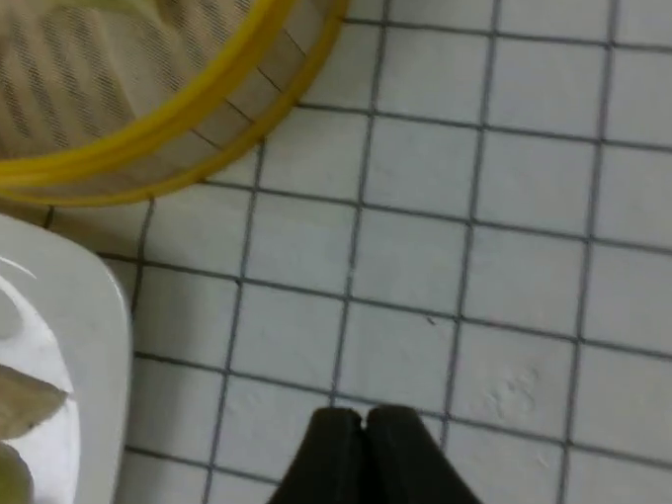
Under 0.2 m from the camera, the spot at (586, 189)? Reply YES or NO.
NO
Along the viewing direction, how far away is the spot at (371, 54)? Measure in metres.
approx. 0.401 m
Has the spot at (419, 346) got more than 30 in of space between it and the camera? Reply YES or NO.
NO
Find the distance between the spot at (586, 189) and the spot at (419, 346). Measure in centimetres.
approx. 9.7 cm
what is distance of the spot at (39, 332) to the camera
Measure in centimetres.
approx. 39.3 cm
